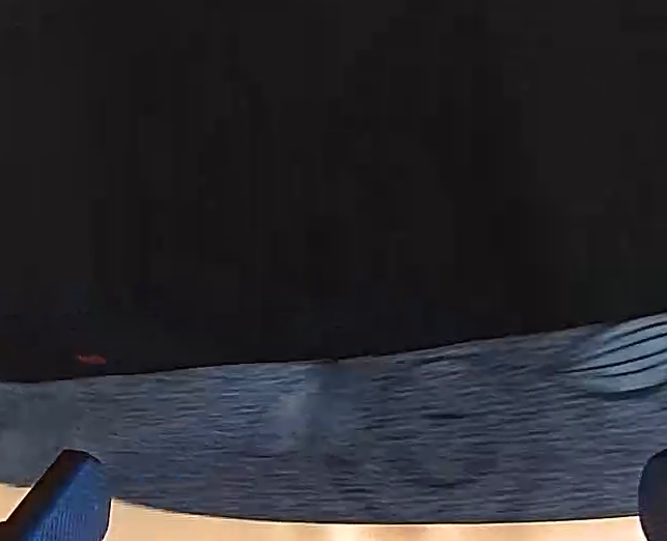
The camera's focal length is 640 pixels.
**Can you measure the spot at pixel (292, 23) to the spot at pixel (341, 291) in mm?**
94 millimetres

**At what distance from the camera does the spot at pixel (538, 103) appear in mm?**
167 millimetres

**What's the 3D distance the spot at pixel (456, 29) to the spot at pixel (351, 462) in mm?**
136 millimetres

